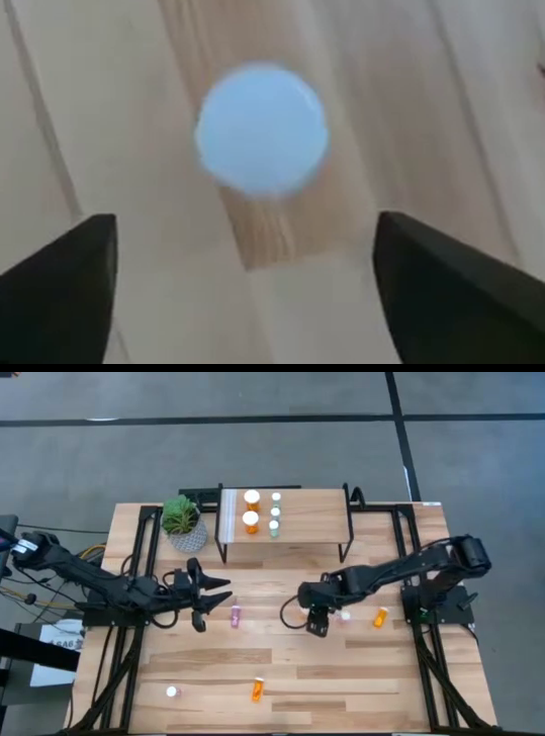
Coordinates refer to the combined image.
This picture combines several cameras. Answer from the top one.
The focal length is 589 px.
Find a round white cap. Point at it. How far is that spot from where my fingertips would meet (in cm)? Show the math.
Where the fingertips would meet: pixel (252, 238), depth ~ 10.9 cm
Round white cap: pixel (261, 127), depth ~ 11.8 cm
Forward = object depth - fingertip depth = 11.8 - 10.9 = 0.9 cm
Right of the fingertips ~ 0.3 cm
Down from the fingertips ~ -2.1 cm
Total distance = sqrt(forward**2 + right**2 + down**2) = sqrt(0.9**2 + 0.3**2 + (-2.1)**2) = 2.3 cm
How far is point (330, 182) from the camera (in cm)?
17.8
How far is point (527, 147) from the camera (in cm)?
17.2
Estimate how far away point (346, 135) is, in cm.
17.6
